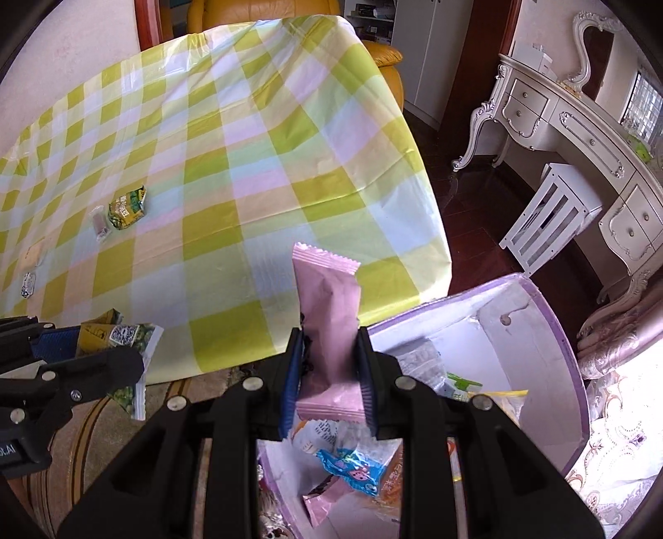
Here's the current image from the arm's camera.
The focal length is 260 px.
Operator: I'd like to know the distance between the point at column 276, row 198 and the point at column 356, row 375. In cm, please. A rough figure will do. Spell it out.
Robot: eighteen centimetres
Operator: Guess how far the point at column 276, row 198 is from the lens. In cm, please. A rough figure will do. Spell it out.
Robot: twenty-three centimetres
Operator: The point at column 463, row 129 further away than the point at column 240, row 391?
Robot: yes
